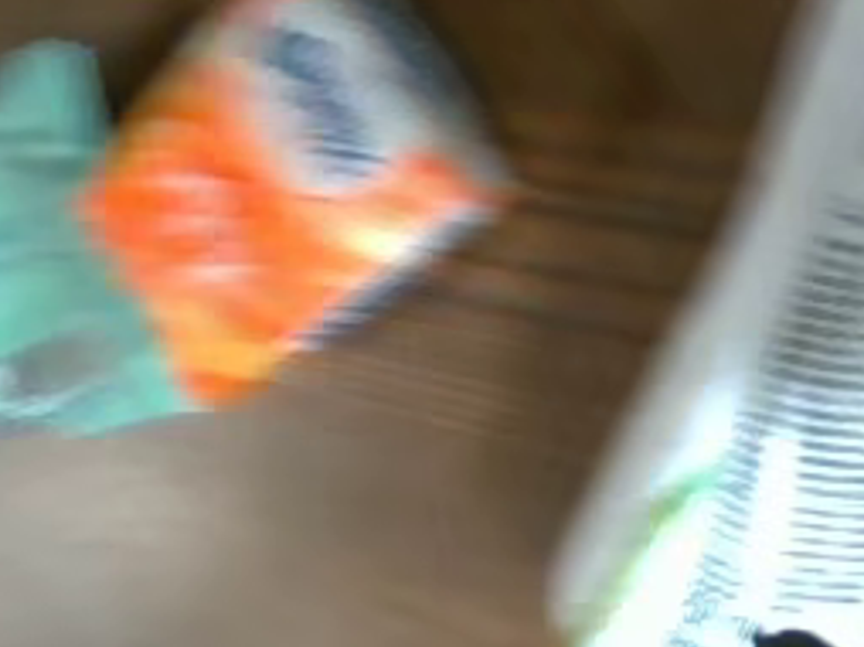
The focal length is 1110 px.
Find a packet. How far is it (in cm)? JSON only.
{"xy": [304, 168], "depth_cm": 18.7}
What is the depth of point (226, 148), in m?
0.194
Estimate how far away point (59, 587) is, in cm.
30.3
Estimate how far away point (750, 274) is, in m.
0.123
